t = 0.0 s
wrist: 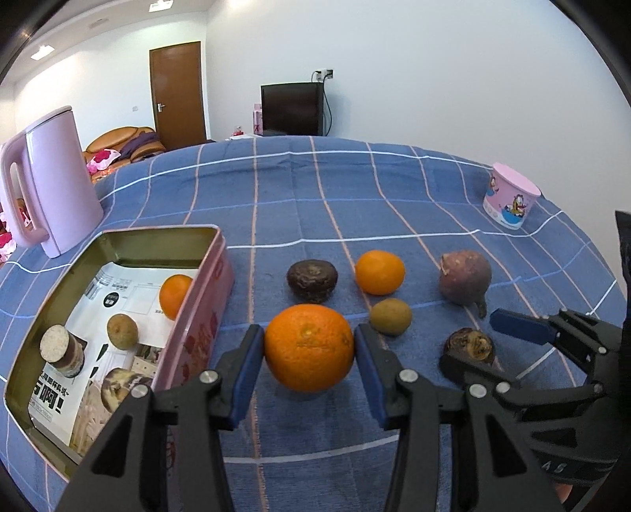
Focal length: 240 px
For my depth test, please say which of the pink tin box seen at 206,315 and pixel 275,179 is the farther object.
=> That would be pixel 275,179.
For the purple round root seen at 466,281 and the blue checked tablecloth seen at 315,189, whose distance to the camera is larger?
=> Farther: the blue checked tablecloth
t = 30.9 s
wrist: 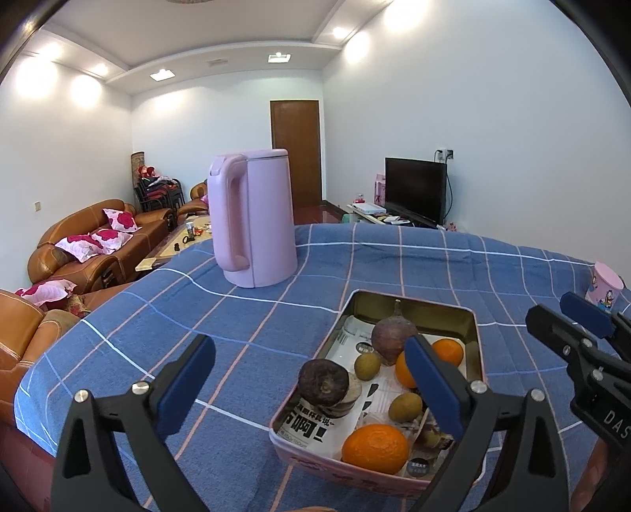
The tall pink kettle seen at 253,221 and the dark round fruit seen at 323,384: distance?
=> Somewhere around 258 millimeters.
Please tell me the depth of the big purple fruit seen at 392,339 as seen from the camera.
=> Around 212 millimeters.
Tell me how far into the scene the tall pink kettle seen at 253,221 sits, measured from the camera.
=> Estimated at 342 millimeters.
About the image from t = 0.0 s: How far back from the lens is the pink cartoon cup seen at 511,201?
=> The camera is 269 millimeters from the pink cartoon cup seen at 511,201.
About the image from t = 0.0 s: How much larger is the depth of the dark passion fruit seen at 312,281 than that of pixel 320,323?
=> About 58 millimeters further away.
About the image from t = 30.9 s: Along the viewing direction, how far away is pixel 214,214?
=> 281 millimeters or so.
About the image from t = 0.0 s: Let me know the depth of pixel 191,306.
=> It's about 122 millimeters away.
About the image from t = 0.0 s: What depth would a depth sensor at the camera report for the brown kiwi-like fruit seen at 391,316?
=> I'd say 149 millimeters.
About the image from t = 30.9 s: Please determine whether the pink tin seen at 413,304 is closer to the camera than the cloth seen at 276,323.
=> yes
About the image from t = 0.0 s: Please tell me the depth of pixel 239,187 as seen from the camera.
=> The camera is 311 millimeters from pixel 239,187.
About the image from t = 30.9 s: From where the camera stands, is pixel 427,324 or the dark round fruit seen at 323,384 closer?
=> The closer one is the dark round fruit seen at 323,384.
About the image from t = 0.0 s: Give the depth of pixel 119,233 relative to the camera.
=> Around 175 millimeters.
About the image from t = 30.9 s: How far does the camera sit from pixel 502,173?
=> It's roughly 983 millimeters from the lens.
